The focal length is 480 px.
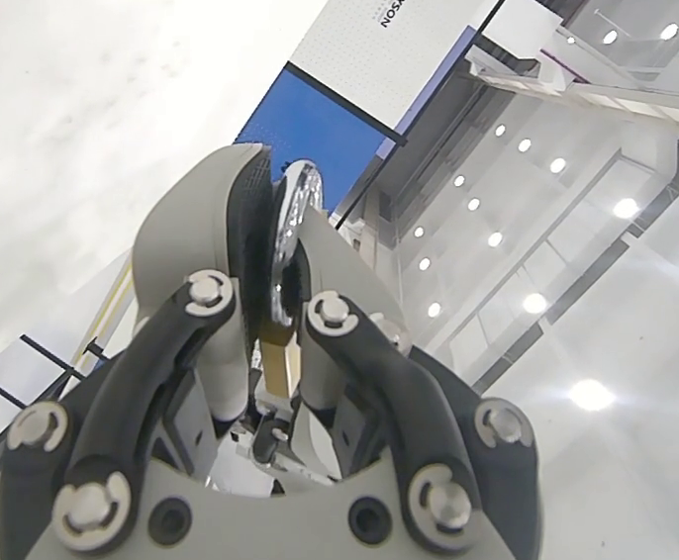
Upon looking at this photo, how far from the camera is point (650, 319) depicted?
25.159 ft

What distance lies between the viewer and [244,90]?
1.497 feet

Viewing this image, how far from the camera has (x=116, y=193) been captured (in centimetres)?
30.6

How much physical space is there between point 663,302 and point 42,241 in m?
8.904

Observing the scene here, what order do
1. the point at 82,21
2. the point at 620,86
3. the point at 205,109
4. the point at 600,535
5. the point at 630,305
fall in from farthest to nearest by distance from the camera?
the point at 620,86 > the point at 630,305 > the point at 600,535 > the point at 205,109 > the point at 82,21

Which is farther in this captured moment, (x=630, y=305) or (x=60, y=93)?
(x=630, y=305)

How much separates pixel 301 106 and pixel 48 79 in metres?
3.360

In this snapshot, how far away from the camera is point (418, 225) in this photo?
11552mm

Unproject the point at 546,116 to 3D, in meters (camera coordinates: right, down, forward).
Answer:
(4.431, -3.468, 10.070)

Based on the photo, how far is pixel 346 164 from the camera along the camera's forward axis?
11.236 feet

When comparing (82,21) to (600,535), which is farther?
(600,535)

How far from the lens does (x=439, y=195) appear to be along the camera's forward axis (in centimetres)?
1128.7

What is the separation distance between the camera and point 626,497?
283.05 inches

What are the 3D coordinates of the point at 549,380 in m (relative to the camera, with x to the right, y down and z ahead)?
(3.435, 1.613, 8.493)

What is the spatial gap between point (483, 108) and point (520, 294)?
447.6 cm

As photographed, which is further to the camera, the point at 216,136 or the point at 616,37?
the point at 616,37

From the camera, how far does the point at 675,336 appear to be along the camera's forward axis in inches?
289.83

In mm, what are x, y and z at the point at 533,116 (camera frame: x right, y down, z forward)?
(4265, -3558, 10315)

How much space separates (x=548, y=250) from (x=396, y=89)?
6988mm

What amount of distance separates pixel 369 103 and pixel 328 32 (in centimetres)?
56.8

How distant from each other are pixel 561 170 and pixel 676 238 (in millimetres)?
2468

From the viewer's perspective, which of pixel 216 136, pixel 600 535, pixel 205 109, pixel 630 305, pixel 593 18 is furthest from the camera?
pixel 593 18

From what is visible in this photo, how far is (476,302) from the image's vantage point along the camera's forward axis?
9.789m
